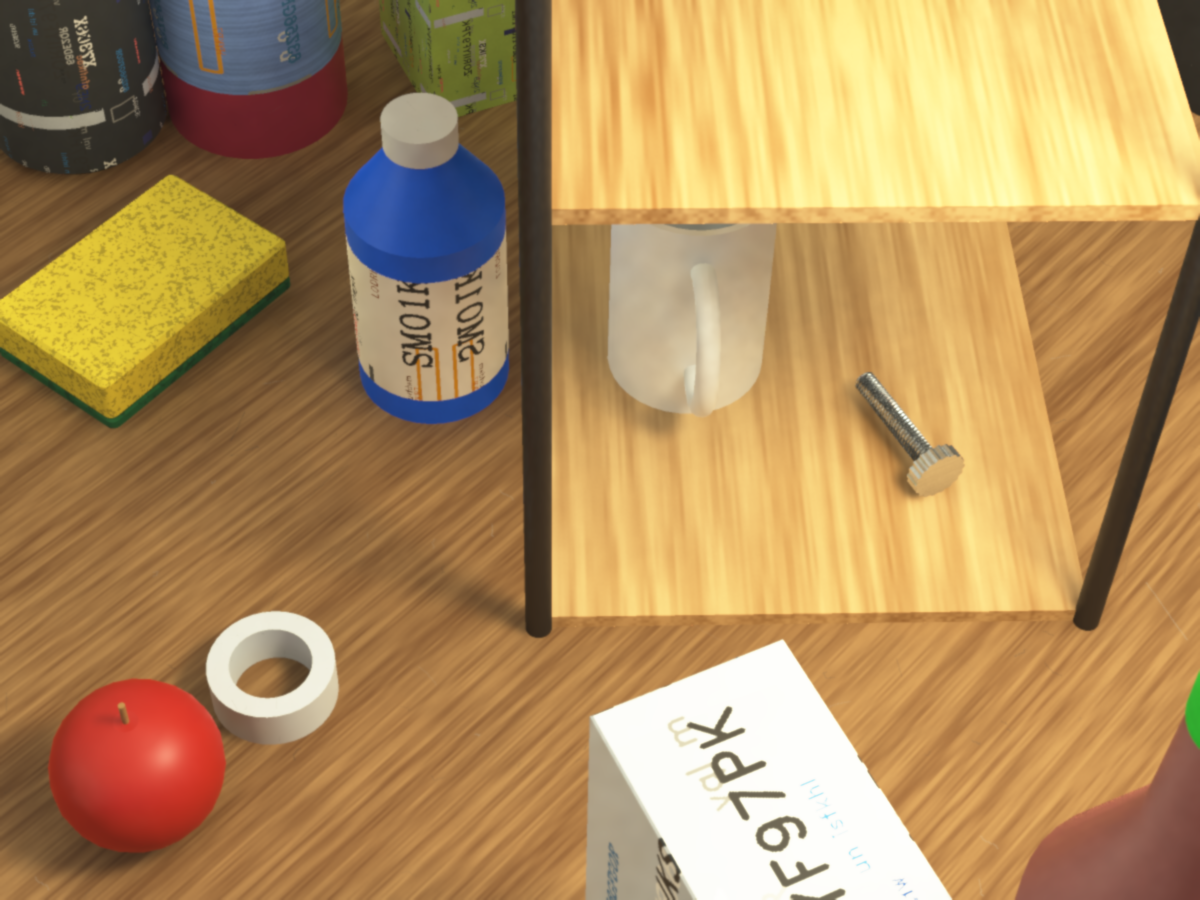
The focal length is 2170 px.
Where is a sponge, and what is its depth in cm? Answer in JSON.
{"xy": [142, 300], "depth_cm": 94.0}
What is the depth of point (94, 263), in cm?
95.4
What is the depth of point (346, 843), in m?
0.803
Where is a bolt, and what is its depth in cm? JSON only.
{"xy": [926, 459], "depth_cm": 88.9}
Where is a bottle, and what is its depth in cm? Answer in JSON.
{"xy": [428, 268], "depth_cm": 86.4}
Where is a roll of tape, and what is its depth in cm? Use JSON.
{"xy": [282, 710], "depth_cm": 81.8}
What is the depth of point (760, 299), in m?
0.902
